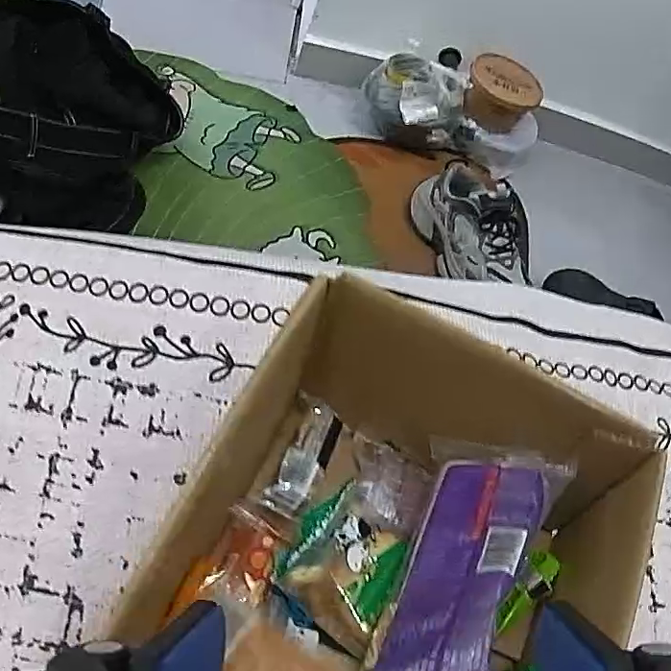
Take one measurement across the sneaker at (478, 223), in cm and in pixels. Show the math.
Actual span ~ 17.1 cm
Edges: (413, 226), (526, 221)
Span in pixels = sqrt((526 - 413)**2 + (226 - 221)**2) = 113 px
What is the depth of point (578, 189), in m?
1.292
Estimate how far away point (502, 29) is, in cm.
112.3
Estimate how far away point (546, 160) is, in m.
1.300
